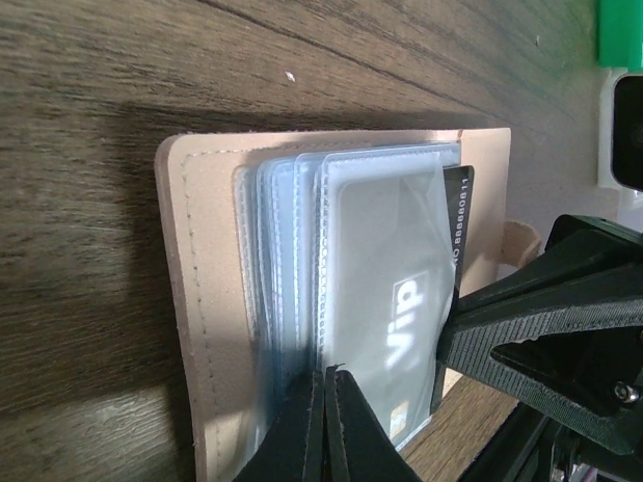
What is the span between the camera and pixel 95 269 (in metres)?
0.065

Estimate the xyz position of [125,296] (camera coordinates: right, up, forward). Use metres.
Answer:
(-0.034, -0.010, 0.069)

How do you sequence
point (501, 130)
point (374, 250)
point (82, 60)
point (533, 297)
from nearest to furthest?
point (82, 60)
point (374, 250)
point (533, 297)
point (501, 130)

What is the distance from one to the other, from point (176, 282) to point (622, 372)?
0.475 feet

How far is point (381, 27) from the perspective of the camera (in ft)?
0.385

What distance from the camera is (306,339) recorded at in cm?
8.7

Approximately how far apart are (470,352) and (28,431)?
0.113 meters

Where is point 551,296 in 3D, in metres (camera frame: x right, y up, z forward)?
(0.072, -0.018, 0.127)

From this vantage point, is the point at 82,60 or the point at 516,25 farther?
the point at 516,25

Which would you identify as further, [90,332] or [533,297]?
[533,297]

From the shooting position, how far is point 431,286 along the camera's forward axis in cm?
11.6

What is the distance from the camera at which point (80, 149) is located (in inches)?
2.46

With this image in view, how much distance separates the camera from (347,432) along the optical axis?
0.063m

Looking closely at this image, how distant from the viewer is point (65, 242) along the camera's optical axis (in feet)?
0.203

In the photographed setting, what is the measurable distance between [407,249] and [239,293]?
0.155ft

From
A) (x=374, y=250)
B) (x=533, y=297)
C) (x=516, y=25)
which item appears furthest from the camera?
(x=516, y=25)

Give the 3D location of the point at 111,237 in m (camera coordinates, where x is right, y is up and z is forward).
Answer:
(-0.035, 0.001, 0.067)

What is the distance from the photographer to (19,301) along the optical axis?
58 millimetres

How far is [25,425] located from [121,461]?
0.060 feet

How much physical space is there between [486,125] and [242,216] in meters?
0.148

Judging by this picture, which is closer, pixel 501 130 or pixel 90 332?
pixel 90 332

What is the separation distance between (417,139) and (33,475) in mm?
112

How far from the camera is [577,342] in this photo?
145mm
